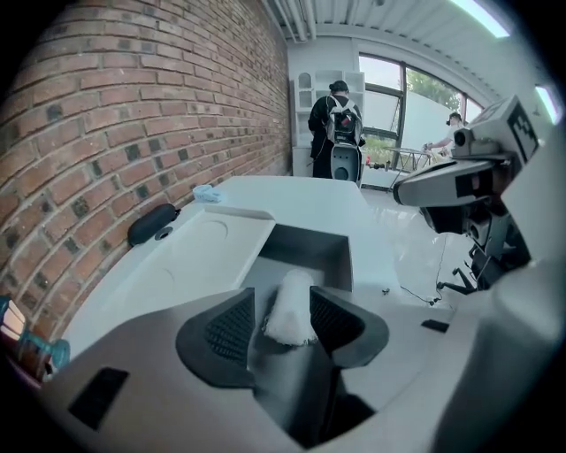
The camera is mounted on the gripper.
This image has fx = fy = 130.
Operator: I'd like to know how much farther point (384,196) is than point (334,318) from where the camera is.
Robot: around 1.940 meters
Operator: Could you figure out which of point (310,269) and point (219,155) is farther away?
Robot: point (219,155)
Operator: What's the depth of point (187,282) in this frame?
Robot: around 0.112 meters
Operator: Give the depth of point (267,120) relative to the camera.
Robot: around 1.059 meters
